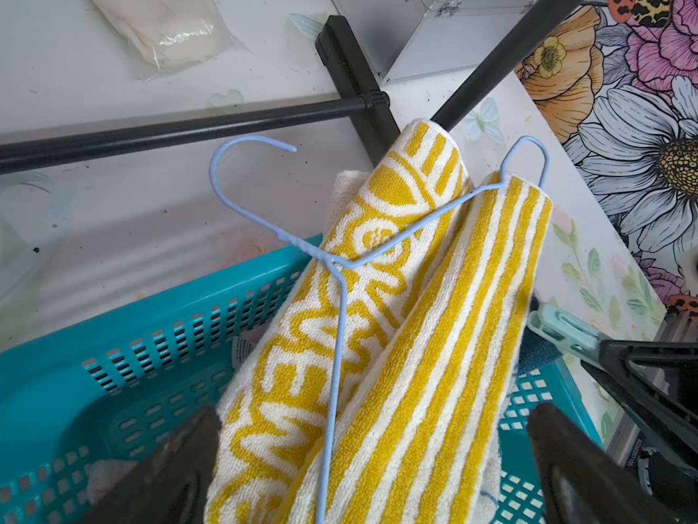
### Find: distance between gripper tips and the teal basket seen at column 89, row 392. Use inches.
8.1 inches.

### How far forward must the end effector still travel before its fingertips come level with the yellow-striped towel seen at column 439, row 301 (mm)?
111 millimetres.

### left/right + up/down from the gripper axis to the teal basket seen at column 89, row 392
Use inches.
6.6 inches to the left, then 3.5 inches down.

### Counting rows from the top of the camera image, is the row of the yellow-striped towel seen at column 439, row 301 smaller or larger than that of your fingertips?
Smaller.

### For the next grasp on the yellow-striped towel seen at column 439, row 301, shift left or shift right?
Right.

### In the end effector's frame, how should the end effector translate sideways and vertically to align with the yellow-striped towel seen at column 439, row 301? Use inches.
1.4 inches to the right, then 1.9 inches down.

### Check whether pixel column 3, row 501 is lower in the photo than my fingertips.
Yes.

